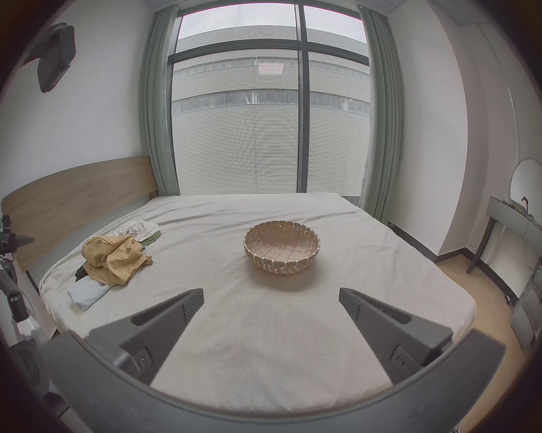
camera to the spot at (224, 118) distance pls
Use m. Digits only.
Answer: 1.28
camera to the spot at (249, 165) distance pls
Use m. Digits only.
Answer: 1.48
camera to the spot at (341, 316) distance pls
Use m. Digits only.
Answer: 0.30
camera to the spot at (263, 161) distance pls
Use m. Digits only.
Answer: 1.47
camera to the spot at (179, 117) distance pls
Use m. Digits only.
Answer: 1.23
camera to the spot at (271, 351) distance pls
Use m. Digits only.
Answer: 0.24
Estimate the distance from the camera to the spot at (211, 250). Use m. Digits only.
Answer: 0.58
